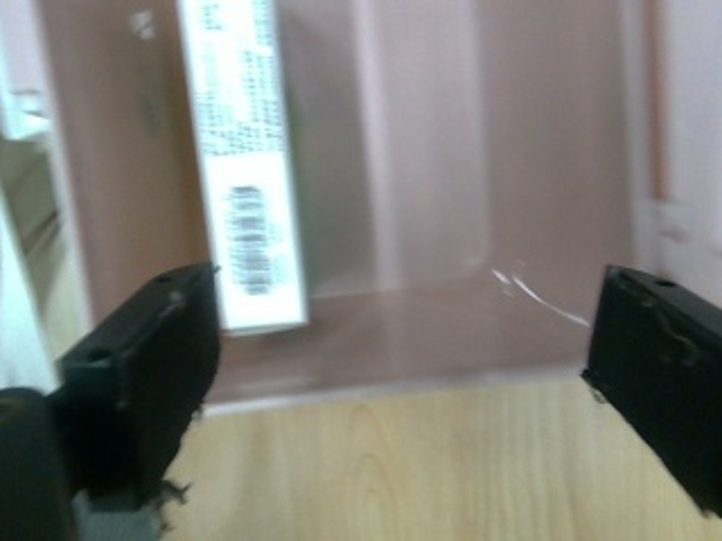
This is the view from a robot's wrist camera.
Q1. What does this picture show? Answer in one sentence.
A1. A blurry close-up shows two black gripper fingers in front of an open pinkish bin holding a slim white carton with a barcode, on a light wood-look surface.

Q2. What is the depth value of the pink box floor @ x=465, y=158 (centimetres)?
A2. It's 25.4 cm away.

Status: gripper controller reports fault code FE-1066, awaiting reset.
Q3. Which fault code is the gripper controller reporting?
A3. FE-1066

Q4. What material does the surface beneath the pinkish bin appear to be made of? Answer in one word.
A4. Wood

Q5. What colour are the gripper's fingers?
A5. Black

